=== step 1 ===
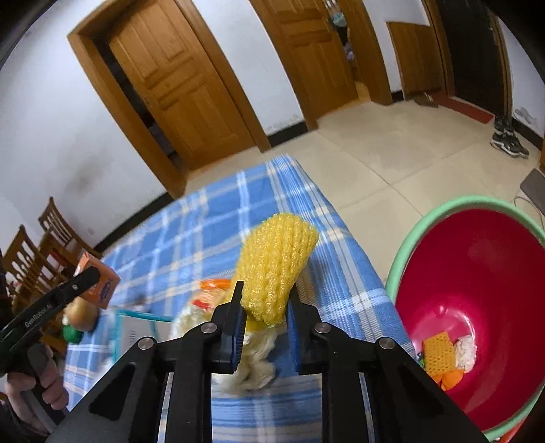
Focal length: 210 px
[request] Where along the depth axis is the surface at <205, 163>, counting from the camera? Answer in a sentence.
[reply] From the lens, the surface at <205, 163> is about 1.99m away.
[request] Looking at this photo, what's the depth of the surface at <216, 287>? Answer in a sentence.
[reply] The picture puts the surface at <216, 287> at a depth of 0.18m.
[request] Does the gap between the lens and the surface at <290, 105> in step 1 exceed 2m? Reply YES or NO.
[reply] NO.
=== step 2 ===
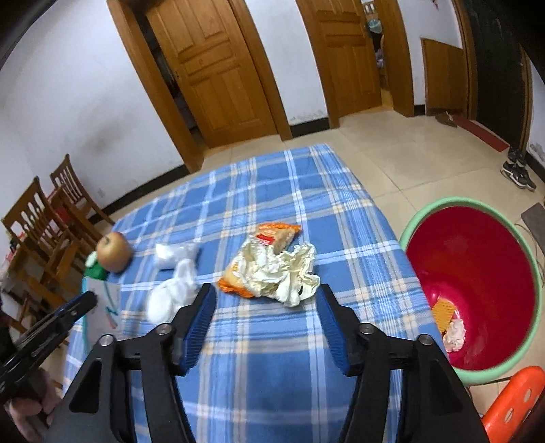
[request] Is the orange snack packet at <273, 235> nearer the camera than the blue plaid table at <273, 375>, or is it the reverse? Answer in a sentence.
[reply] Of the blue plaid table at <273, 375> and the orange snack packet at <273, 235>, the one nearer the lens is the blue plaid table.
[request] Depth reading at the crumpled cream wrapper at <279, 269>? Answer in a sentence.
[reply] From the lens, the crumpled cream wrapper at <279, 269> is about 0.17m away.
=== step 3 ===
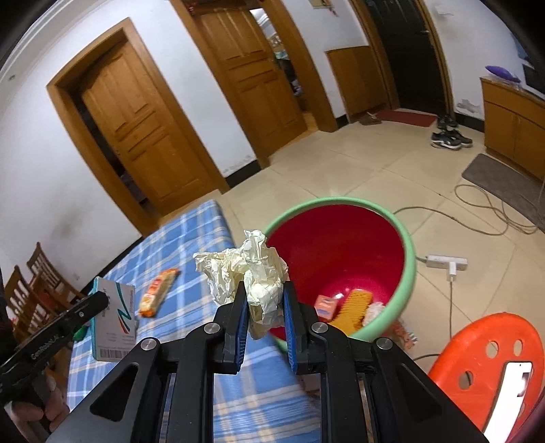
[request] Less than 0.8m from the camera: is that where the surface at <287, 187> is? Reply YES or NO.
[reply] NO.
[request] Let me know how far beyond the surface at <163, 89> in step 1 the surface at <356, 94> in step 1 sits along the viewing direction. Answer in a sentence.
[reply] The difference in camera distance, the surface at <356, 94> in step 1 minus the surface at <163, 89> in step 1, is 0.42m.
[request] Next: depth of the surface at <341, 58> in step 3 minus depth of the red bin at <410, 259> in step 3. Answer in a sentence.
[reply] Relative to the red bin at <410, 259> in step 3, the surface at <341, 58> in step 3 is further back by 1.35m.
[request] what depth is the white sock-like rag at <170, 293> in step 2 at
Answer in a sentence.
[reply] By my estimate, the white sock-like rag at <170, 293> in step 2 is 0.17m from the camera.
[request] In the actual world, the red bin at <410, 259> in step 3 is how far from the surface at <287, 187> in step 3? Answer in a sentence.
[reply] Going straight from the red bin at <410, 259> in step 3 to the surface at <287, 187> in step 3 covers 1.40m.
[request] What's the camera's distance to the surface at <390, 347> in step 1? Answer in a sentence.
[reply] The distance from the camera to the surface at <390, 347> in step 1 is 0.06m.
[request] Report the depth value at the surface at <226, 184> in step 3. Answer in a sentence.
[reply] The camera sees the surface at <226, 184> in step 3 at a depth of 1.89m.
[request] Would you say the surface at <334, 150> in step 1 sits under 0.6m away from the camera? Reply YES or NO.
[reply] NO.
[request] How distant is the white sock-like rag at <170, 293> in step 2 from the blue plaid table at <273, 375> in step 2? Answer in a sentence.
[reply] From the blue plaid table at <273, 375> in step 2 to the white sock-like rag at <170, 293> in step 2 it is 0.12m.
